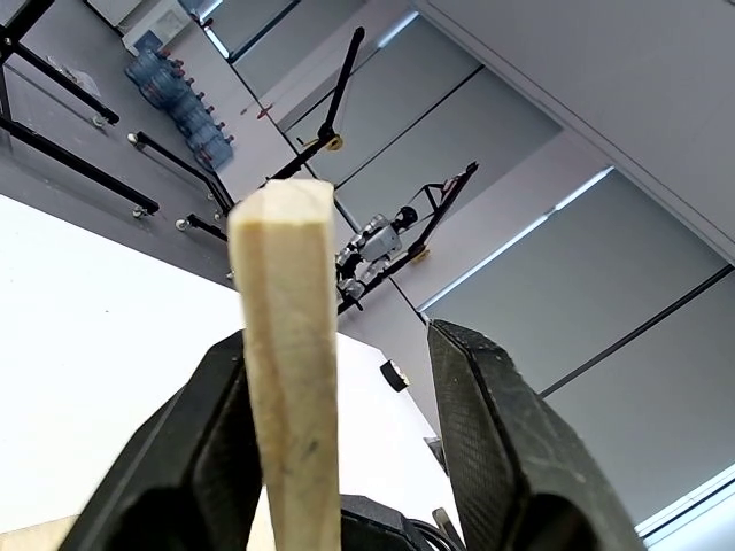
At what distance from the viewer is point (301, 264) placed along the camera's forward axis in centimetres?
6.2

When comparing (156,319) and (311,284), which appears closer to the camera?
(311,284)

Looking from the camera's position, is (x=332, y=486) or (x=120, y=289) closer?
(x=332, y=486)

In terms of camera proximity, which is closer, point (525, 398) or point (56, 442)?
point (525, 398)

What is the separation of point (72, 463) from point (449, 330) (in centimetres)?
31.7

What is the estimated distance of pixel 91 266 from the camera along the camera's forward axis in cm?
39.4

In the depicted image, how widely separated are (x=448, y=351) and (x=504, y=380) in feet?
0.04

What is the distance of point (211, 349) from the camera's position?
6.2 cm

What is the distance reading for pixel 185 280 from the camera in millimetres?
546

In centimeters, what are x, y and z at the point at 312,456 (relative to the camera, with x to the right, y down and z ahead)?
(-1.0, 2.9, 6.5)

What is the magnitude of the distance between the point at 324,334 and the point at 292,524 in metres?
0.04

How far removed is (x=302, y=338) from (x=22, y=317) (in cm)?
35.9

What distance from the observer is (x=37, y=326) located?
0.30 metres

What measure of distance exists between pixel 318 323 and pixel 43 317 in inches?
14.49

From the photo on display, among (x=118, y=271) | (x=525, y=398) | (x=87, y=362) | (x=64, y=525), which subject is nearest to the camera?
(x=525, y=398)

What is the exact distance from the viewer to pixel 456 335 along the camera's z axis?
0.07 m

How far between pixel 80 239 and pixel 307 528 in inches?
19.12

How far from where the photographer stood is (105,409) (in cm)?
30.2

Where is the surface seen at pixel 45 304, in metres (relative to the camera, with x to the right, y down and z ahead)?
(-0.292, 0.004, 0.316)

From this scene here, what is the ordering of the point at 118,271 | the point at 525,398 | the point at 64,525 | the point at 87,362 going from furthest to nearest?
the point at 118,271 → the point at 87,362 → the point at 64,525 → the point at 525,398

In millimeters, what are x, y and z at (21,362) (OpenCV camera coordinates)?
(-268, 48, 268)

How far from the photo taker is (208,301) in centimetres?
56.3

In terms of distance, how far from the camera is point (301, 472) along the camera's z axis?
65mm
